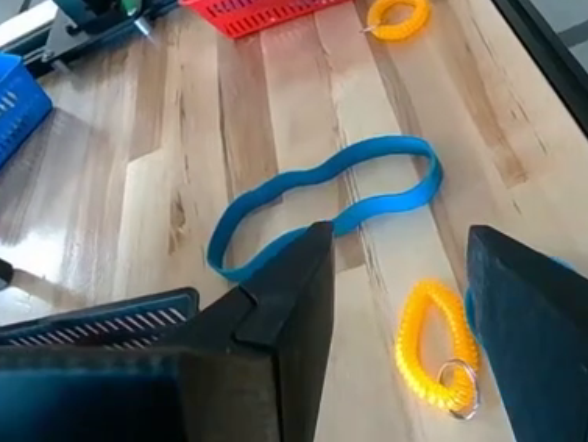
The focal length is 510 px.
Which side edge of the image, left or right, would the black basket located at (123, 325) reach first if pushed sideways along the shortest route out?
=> Left.
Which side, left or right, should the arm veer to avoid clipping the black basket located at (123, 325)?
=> Right.
